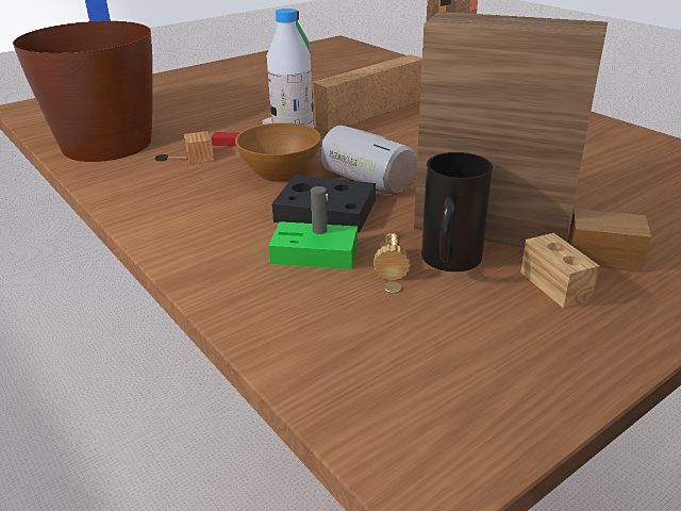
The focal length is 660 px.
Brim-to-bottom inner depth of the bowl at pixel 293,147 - 1.8 inches
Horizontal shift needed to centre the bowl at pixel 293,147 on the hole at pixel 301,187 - 4.3 inches
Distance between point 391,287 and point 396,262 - 1.1 inches
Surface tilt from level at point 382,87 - 90°
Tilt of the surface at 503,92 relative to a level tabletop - 90°
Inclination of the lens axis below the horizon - 32°
